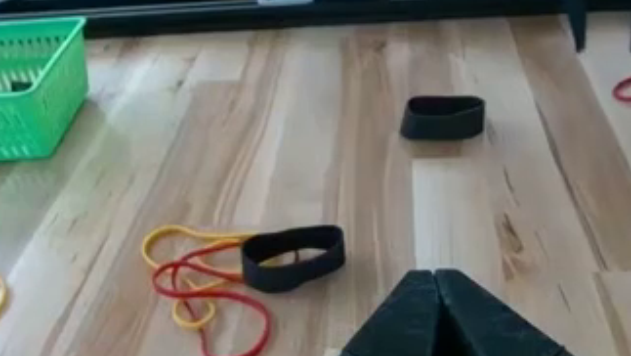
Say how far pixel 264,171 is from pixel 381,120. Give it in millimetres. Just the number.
91
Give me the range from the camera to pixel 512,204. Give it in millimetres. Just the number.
354
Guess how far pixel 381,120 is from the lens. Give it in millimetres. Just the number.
439
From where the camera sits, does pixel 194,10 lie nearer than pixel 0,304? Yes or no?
No
